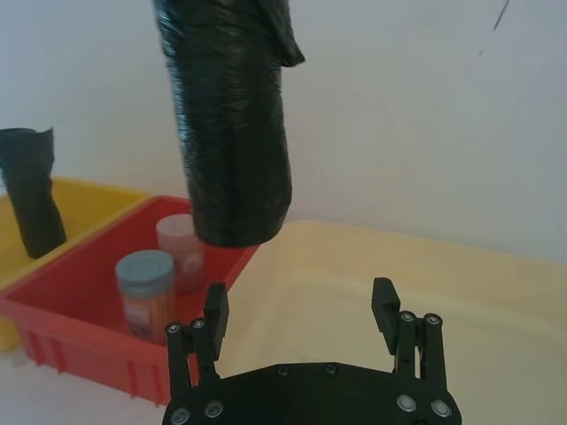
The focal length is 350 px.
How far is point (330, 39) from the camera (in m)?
0.413
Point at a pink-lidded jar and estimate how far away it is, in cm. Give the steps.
Pixel: (178, 239)
Edges: (169, 216), (197, 288)
Span in pixels = √((197 − 169)² + (288 − 216)²) = 77 px
Real span ≈ 8.9 cm
Depth = focal length × real span ÷ span in pixels = 350 × 8.9 ÷ 77 = 40.5 cm
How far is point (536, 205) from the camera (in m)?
0.412
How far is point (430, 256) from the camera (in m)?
0.417
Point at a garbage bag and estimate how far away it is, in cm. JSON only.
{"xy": [27, 150], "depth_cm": 38.1}
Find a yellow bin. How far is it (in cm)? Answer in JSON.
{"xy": [89, 205], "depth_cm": 51.5}
